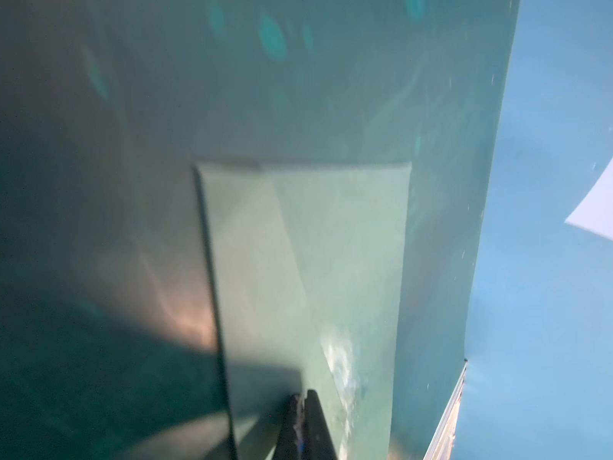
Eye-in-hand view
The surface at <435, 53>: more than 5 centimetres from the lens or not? yes
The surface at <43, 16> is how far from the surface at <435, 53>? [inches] roughly 6 inches
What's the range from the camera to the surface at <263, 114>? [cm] roughly 6 centimetres
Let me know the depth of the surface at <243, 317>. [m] roughly 0.07 metres
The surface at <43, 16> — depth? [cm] roughly 4 centimetres
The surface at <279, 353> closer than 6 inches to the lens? yes
